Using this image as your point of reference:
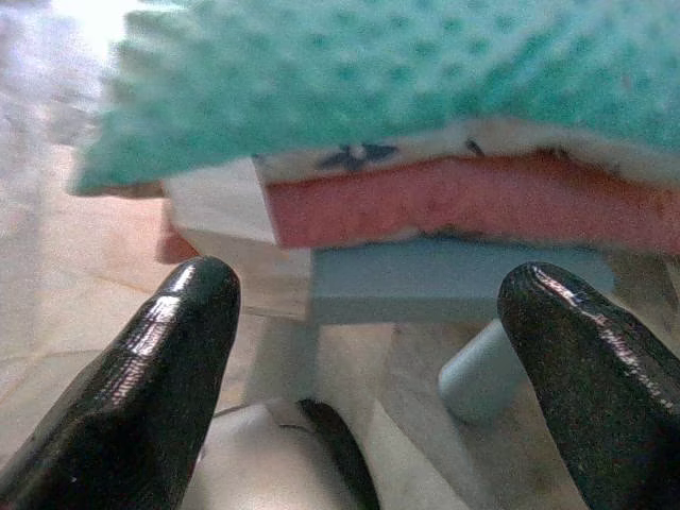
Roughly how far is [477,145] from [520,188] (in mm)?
52

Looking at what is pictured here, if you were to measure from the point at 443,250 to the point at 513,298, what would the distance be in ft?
0.698

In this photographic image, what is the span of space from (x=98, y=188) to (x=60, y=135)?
2.214 feet

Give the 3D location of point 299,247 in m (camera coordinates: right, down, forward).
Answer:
(-0.030, -0.004, 0.270)

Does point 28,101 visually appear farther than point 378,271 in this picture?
Yes

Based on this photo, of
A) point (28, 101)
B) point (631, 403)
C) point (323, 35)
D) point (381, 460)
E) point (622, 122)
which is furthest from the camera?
point (28, 101)

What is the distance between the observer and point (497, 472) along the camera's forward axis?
53.7 cm

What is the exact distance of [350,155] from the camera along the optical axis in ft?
0.739

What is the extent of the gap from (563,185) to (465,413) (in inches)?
15.32

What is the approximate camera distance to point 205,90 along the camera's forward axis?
18.0cm

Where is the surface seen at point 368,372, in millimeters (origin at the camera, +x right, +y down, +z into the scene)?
(29, 159, 584)

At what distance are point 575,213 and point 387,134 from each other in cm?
16.5

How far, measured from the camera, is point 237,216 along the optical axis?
217mm

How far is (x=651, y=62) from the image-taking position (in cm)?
20.0

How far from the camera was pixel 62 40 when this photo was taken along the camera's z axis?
88.0 centimetres

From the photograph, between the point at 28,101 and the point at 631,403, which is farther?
the point at 28,101

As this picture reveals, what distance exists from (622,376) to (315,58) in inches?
6.48

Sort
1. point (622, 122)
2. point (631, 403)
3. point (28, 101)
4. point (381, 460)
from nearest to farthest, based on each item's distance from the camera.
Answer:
point (631, 403), point (622, 122), point (381, 460), point (28, 101)

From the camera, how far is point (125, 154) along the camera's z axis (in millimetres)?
192

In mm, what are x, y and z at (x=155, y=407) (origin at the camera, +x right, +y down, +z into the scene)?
(-27, 22, 61)

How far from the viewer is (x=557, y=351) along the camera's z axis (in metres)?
0.081

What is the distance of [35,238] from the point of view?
0.621 m
